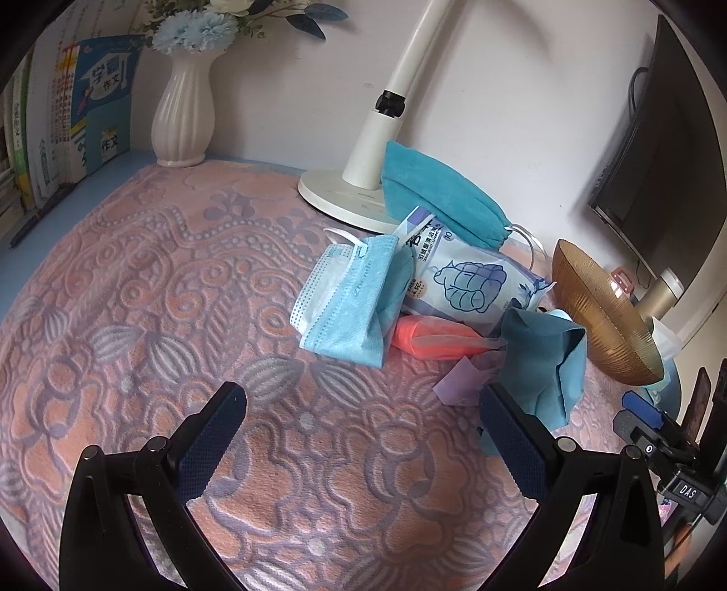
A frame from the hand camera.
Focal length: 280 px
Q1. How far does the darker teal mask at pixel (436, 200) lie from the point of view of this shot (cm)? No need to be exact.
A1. I'd estimate 21 centimetres.

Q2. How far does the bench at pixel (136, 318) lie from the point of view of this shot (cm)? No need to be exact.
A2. I'd estimate 13 centimetres.

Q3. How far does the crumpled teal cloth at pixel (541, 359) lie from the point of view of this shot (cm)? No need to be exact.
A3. I'd estimate 13 centimetres.

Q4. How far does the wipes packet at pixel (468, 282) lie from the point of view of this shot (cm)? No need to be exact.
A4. I'd estimate 20 centimetres.

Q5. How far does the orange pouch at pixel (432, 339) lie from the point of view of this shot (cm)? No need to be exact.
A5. I'd estimate 15 centimetres.

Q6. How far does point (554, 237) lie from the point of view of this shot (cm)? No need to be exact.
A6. I'd estimate 49 centimetres.

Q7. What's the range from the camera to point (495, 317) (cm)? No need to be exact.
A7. Roughly 18 centimetres from the viewpoint.

